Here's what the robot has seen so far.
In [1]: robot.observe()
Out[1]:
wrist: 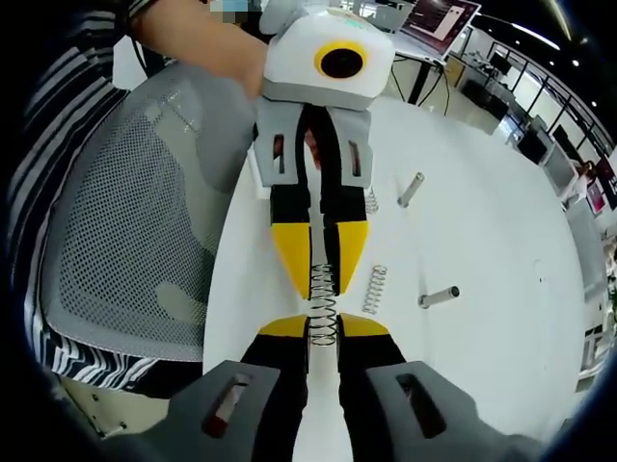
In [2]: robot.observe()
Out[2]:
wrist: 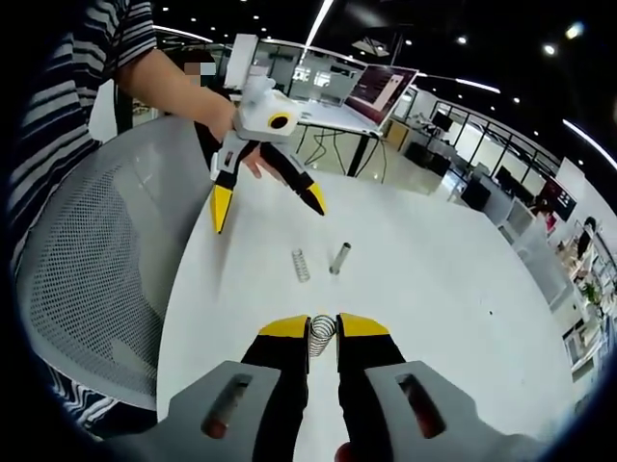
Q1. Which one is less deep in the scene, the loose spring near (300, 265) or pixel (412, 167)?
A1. Should be the loose spring near (300, 265).

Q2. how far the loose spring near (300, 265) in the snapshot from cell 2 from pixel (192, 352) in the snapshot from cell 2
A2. About 19.1 cm, straight-line.

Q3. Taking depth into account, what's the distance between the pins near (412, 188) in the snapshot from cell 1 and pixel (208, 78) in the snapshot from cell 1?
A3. Straight line: 33.8 cm.

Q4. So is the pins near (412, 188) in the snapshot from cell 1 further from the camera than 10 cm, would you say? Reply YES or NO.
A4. YES.

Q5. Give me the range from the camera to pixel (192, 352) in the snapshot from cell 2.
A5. 15.8 cm or so.

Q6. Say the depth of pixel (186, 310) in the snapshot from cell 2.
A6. 19.2 cm.

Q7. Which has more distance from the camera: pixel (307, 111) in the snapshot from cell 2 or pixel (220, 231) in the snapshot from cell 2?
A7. It's pixel (307, 111) in the snapshot from cell 2.

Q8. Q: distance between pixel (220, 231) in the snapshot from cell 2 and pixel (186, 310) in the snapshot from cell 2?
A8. They're about 11.0 cm apart.

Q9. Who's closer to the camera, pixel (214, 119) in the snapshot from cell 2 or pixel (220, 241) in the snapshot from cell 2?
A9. Looks like pixel (214, 119) in the snapshot from cell 2.

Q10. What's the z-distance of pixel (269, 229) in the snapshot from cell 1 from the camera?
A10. Around 22.8 cm.

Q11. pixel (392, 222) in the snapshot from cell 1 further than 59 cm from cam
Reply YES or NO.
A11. NO.

